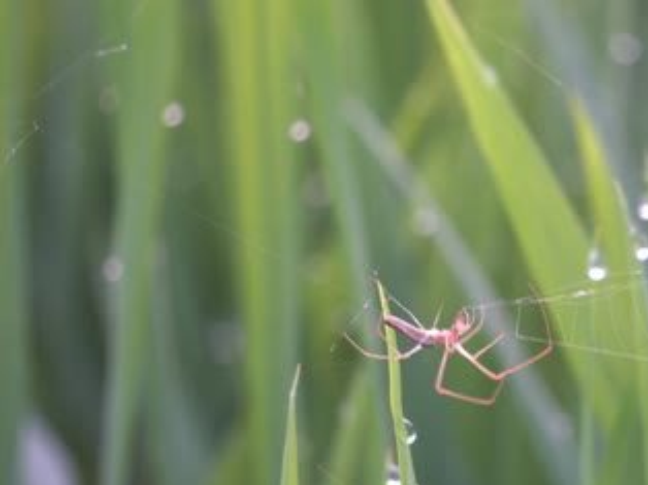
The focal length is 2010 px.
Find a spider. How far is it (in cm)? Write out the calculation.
Location: (455, 345)
Edge pixels: (343, 333), (545, 356)
Size in the image = √((545 − 343)² + (356 − 333)²) = 203 px
True size ≈ 2.6 cm
Depth = focal length × true size ÷ size in the image = 2010 × 2.6 ÷ 203 = 25.7 cm
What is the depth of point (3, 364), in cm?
30.4
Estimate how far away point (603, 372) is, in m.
0.28
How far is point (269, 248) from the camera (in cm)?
29.5
